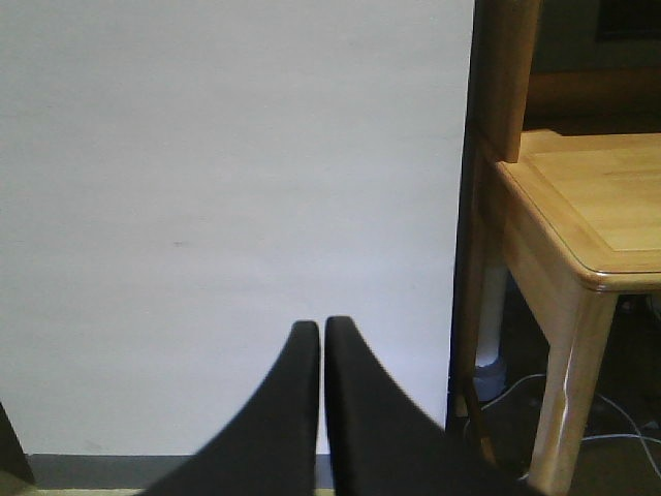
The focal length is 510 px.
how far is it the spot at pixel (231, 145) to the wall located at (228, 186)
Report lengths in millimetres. Around 67 millimetres, point to point.
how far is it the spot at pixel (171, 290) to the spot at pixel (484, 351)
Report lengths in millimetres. Around 768 millimetres, point to point.
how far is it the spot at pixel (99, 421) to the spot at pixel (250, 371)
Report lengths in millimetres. Around 351 millimetres, point to point.
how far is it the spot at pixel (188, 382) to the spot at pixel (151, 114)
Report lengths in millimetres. Around 525 millimetres, point to point.
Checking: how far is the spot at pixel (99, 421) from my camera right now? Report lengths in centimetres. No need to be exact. About 105 centimetres.
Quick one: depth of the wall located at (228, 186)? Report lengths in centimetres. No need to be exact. Its depth is about 78 centimetres.
